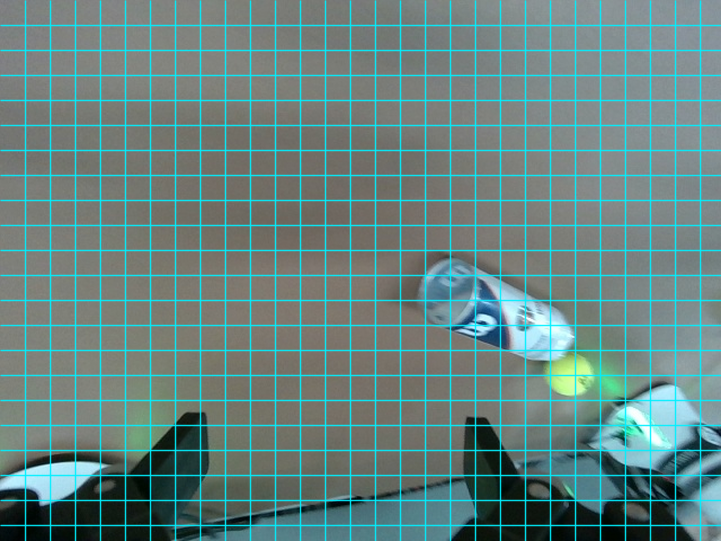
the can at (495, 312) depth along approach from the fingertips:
29.6cm
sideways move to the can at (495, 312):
right by 14.8cm
